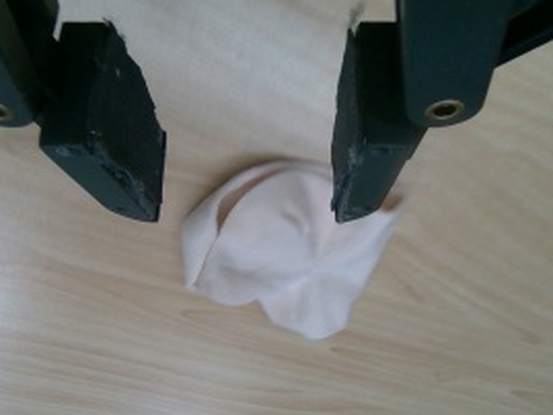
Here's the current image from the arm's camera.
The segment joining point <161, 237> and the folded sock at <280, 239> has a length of 0.056 metres.
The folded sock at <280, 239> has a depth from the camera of 0.194 metres.
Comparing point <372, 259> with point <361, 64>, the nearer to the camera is point <361, 64>.
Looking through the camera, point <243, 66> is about 0.164 metres away.
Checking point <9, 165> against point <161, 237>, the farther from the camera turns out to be point <161, 237>.
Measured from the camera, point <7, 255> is 0.198 metres away.
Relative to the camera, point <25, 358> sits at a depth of 0.239 metres.
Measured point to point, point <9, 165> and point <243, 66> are 0.098 metres apart.
